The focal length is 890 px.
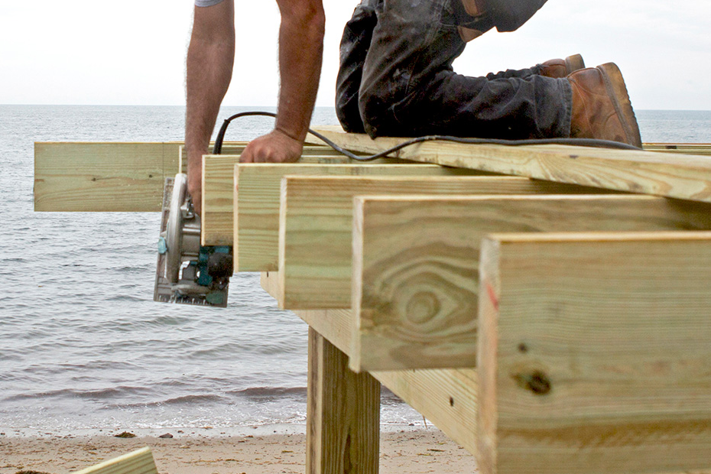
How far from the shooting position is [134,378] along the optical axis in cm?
1198

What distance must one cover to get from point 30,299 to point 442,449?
9945 millimetres

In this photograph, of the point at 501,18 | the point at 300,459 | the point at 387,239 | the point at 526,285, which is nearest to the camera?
the point at 526,285

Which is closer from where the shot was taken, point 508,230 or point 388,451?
point 508,230

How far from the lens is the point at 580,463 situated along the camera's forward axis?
75cm

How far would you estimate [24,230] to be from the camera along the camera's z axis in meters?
24.9

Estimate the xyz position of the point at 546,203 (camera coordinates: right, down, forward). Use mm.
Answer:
(213, -38, 986)

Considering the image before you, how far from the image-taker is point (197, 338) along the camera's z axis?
1397 cm

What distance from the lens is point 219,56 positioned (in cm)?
341

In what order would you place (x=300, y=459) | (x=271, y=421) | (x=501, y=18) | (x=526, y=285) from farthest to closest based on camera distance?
1. (x=271, y=421)
2. (x=300, y=459)
3. (x=501, y=18)
4. (x=526, y=285)

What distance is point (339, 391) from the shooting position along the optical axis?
9.88 ft

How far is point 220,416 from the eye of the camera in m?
10.4

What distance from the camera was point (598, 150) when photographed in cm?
165

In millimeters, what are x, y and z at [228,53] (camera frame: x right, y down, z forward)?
(-492, -716, 3429)

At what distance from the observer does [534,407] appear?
2.37 ft

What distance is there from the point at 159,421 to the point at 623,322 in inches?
395

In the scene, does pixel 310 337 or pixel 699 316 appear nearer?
pixel 699 316

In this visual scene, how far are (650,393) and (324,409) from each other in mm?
2336

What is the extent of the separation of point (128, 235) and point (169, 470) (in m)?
18.4

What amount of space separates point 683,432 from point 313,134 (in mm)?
2465

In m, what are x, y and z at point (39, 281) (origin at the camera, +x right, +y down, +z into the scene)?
(-6.29, 0.85, 18.19)

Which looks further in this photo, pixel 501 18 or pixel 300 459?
pixel 300 459

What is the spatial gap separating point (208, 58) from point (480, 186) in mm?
2223
